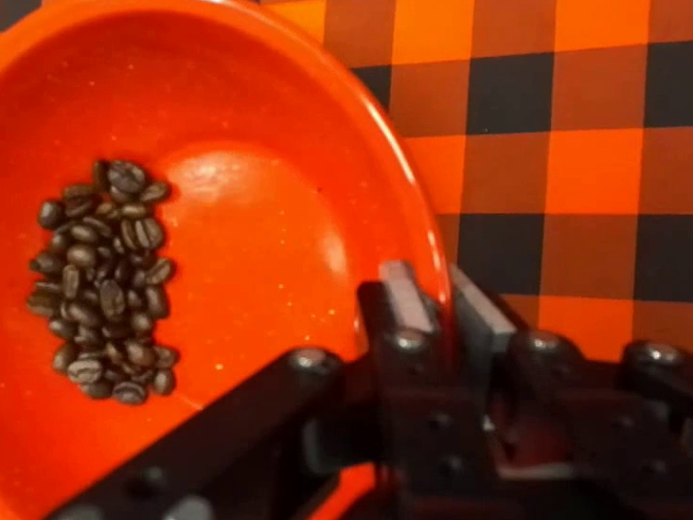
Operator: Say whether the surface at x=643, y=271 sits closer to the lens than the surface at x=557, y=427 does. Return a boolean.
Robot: false
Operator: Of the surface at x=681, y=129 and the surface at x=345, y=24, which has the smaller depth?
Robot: the surface at x=681, y=129
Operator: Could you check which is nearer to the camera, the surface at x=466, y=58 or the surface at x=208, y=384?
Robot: the surface at x=208, y=384
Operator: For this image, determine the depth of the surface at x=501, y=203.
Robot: roughly 353 mm
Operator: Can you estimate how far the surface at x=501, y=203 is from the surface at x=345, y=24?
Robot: roughly 131 mm
